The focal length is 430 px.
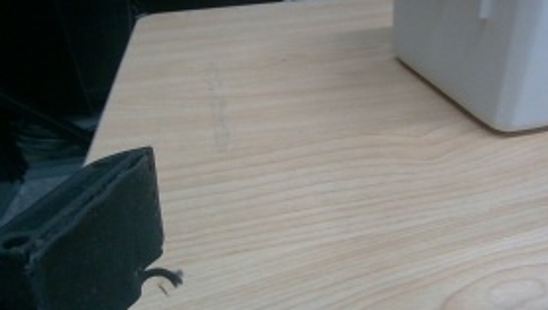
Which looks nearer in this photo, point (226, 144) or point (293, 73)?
point (226, 144)

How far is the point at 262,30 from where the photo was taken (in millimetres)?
468

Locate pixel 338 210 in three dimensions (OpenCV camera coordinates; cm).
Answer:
(3.3, 2.8, 21.0)

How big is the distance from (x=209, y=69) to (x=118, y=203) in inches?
12.61

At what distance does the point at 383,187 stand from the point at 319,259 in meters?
0.061

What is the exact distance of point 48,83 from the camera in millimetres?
1308

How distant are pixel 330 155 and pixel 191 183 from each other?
0.081m

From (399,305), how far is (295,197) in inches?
3.18

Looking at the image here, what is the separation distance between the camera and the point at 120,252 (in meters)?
0.077

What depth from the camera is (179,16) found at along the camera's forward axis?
53.5 cm

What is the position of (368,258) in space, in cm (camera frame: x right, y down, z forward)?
(4.1, 4.5, 18.3)

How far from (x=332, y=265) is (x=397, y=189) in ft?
0.207

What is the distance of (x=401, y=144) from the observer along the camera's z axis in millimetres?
256

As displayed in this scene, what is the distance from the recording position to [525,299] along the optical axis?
0.507ft

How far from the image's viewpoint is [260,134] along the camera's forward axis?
0.922 feet

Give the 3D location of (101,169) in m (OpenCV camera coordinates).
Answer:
(-0.031, 0.003, 0.081)

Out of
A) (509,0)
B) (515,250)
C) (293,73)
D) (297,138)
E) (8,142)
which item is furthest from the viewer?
(8,142)

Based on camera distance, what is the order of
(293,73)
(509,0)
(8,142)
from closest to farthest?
(509,0) → (293,73) → (8,142)

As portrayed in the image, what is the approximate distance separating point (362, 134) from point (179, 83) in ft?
0.562

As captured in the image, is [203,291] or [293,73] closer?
[203,291]

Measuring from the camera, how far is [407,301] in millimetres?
161

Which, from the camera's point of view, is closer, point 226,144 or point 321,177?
point 321,177

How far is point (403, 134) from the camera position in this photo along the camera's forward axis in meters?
0.264
